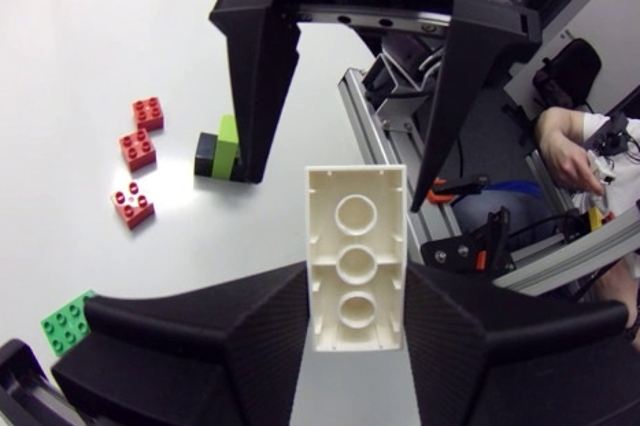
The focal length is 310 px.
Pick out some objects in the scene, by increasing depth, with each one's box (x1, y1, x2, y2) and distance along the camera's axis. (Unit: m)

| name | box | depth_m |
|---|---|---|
| red toy brick | [112, 181, 155, 230] | 0.221 |
| red toy brick | [119, 130, 156, 173] | 0.247 |
| lime green toy brick | [211, 115, 238, 179] | 0.258 |
| red toy brick | [133, 97, 163, 131] | 0.269 |
| black backpack | [533, 38, 602, 110] | 2.156 |

